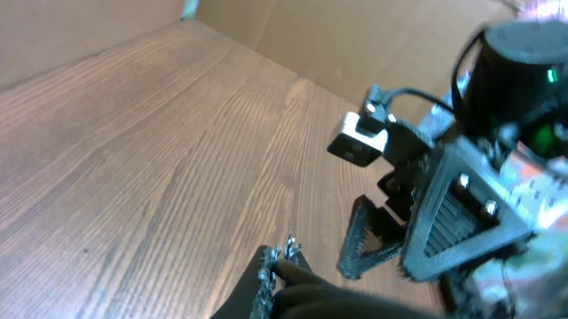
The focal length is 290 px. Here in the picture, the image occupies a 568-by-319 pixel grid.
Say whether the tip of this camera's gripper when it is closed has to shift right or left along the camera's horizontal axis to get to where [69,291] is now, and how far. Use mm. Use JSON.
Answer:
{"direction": "left", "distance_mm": 203}

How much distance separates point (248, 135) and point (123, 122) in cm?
22.0

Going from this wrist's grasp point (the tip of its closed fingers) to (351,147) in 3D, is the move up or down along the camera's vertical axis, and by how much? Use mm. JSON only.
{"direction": "up", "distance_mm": 44}

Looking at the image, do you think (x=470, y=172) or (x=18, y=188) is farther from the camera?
(x=18, y=188)

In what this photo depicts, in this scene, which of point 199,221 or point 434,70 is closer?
point 199,221

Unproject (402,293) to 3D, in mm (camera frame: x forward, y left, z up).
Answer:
(452, -185, -212)

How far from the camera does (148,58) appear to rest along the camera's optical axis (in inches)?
24.53

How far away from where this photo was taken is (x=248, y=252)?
38.6 centimetres

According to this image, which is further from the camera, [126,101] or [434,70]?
[434,70]

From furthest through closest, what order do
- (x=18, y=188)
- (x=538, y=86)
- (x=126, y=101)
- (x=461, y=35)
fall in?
(x=461, y=35) > (x=126, y=101) > (x=18, y=188) > (x=538, y=86)

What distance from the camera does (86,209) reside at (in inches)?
13.08

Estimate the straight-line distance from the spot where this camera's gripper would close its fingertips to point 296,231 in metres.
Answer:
0.36

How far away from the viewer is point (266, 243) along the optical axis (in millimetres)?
410

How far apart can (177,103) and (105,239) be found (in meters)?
0.31

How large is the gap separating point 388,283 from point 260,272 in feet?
1.48

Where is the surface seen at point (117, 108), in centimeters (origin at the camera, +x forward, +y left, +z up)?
(47.3, 27.7, 8.5)

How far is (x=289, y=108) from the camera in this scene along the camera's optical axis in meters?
0.74

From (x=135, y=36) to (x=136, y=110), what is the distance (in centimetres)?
27.7

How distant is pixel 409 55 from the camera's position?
2.834 feet

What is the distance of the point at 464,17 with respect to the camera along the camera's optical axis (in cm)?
78.4

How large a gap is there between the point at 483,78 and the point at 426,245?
0.438 feet

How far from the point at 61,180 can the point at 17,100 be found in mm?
160

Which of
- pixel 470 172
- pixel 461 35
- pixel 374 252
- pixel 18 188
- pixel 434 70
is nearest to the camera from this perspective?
pixel 470 172

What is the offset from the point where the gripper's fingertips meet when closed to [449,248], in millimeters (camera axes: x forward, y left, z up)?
(65, -93, -16)

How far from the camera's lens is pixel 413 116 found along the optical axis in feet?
3.21

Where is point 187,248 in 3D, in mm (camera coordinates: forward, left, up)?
(352, 119, -109)

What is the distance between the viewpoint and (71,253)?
293 millimetres
